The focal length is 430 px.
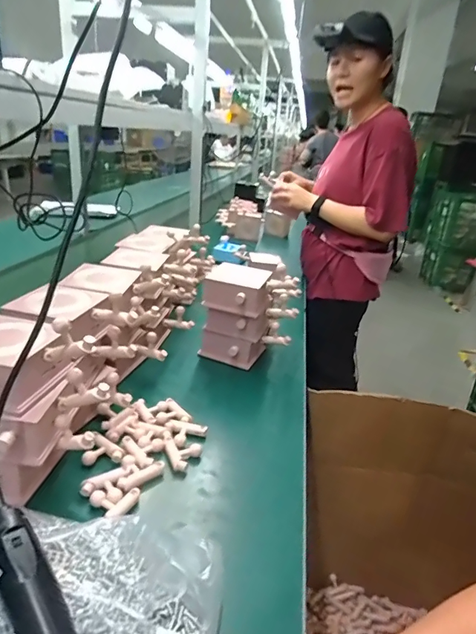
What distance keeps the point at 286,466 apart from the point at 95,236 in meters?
1.293

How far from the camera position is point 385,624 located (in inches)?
40.16

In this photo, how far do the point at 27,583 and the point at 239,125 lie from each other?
2.449m

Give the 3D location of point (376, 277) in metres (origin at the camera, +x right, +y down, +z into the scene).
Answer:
(0.425, -0.122, 1.313)

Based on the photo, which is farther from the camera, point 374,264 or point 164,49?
point 164,49

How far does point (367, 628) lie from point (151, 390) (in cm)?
81.4

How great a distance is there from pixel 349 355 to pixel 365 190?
1.653ft

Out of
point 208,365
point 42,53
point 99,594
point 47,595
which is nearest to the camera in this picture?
point 47,595

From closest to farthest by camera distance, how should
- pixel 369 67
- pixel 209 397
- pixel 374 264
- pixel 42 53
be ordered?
pixel 209 397, pixel 369 67, pixel 374 264, pixel 42 53

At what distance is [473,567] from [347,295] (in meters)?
0.763

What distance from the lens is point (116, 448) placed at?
1.844 ft

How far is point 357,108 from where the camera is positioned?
1.288 meters

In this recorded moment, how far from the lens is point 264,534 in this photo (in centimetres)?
52.6

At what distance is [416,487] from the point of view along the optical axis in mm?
977

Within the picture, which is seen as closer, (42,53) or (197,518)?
(197,518)

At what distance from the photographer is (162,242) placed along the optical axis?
0.925 meters

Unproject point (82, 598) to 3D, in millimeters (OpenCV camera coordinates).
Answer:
(-133, 241, 368)

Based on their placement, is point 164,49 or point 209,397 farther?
point 164,49

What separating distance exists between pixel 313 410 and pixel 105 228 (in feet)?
3.642

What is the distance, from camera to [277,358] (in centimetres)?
83.5

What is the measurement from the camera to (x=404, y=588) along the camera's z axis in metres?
1.050

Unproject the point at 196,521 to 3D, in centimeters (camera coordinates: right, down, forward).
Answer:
(-4.8, 23.7, 49.7)

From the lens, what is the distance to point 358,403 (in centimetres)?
92.1
